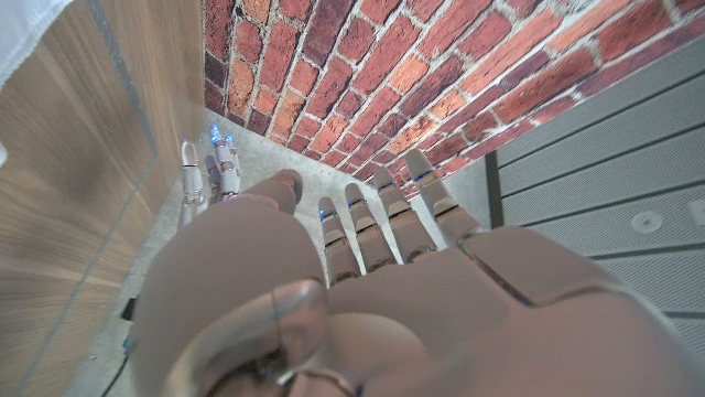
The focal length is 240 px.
Are the camera and the brick wall near x=364, y=89 separated by more than 2000 mm?
Answer: No.
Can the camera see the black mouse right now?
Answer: No.
